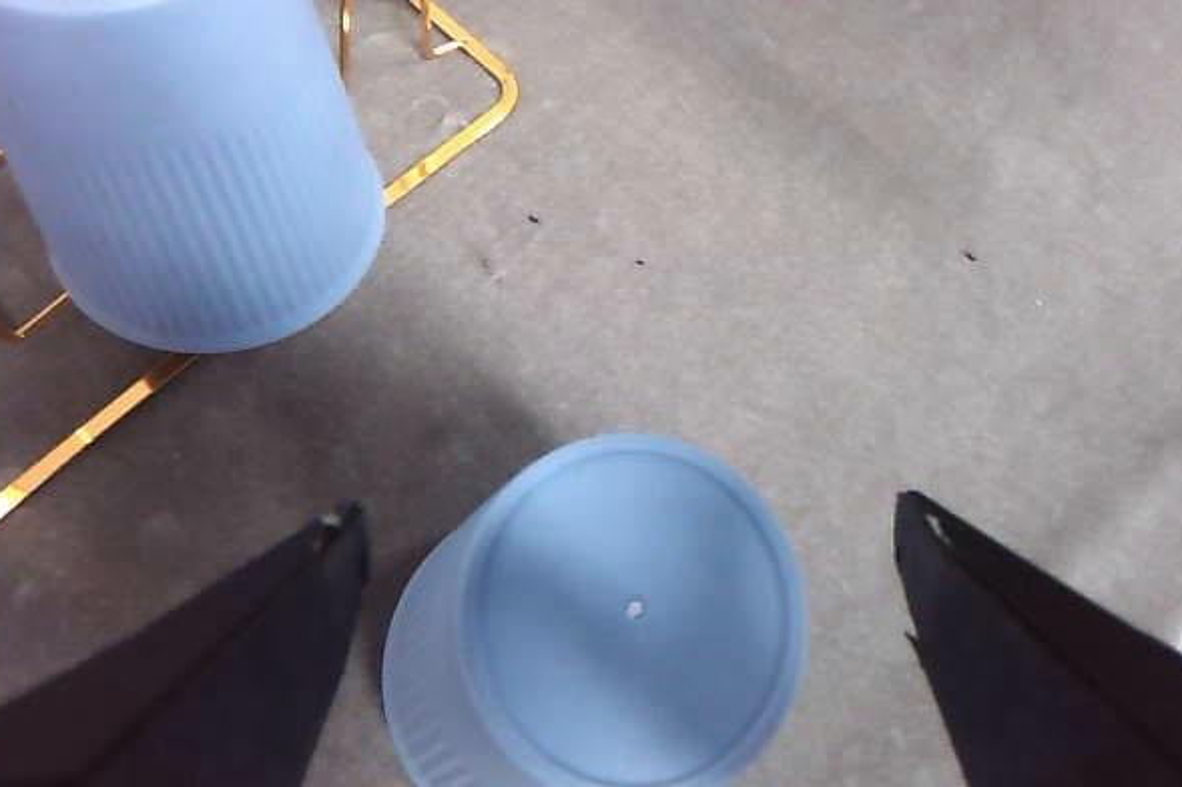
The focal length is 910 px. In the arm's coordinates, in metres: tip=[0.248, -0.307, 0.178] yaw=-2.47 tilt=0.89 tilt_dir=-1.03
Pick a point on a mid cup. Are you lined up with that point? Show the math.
Mid cup: pixel (169, 85)
Going straight down, the gripper lands at: (618, 566)
Error right in the image: about -0.081 m
Error up in the image: about 0.080 m
Image right, in the arm's axes = (cos(yaw), sin(yaw)) = (cos(-2.47), sin(-2.47)) = (-0.783, -0.622)
Image up, in the arm's axes = (-sin(yaw), cos(yaw)) = (0.622, -0.783)
Move = error right * image right + error up * image up = -0.081 * (-0.783, -0.622) + 0.080 * (0.622, -0.783) = (0.113, -0.012) m
Goal = tip + move = (0.248, -0.307) + (0.113, -0.012) = (0.361, -0.319) m
Distance to move = sqrt(0.113^2 + (-0.012)^2) = 0.114 m
Lined up (within 0.02 m)? 0.114 >= 0.02, so no
